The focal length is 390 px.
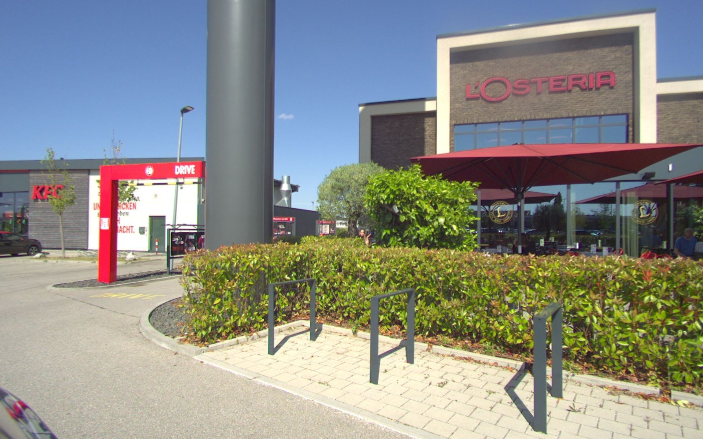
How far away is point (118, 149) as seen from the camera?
19.5m

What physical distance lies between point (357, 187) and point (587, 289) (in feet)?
21.0

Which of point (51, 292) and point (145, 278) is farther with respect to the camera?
point (145, 278)

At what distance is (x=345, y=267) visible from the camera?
5.48m

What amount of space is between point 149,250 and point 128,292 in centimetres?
1702

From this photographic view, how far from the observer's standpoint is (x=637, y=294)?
12.7 feet

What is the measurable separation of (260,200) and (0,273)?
49.2ft

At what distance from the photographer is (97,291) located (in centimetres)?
967

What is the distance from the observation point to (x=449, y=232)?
617 centimetres

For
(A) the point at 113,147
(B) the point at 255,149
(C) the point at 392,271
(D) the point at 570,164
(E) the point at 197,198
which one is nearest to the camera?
(C) the point at 392,271

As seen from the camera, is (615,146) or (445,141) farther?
(445,141)

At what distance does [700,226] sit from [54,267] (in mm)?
23609

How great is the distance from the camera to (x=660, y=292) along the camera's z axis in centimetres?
361

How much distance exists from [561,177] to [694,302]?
24.6 ft

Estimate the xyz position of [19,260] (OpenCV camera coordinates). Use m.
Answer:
(-18.30, 2.21, 20.90)

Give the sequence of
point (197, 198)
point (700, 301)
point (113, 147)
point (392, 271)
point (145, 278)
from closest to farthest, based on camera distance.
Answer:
point (700, 301) < point (392, 271) < point (145, 278) < point (113, 147) < point (197, 198)

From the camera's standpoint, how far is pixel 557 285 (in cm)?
398

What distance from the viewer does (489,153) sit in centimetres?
712

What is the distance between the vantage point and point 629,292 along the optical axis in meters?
3.93

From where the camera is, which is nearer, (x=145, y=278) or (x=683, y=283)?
(x=683, y=283)

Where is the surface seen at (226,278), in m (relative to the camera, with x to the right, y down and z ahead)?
(-4.02, 1.85, 12.42)

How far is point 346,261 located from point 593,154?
232 inches

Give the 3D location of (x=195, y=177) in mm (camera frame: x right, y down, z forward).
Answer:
(-4074, -1072, 10070)
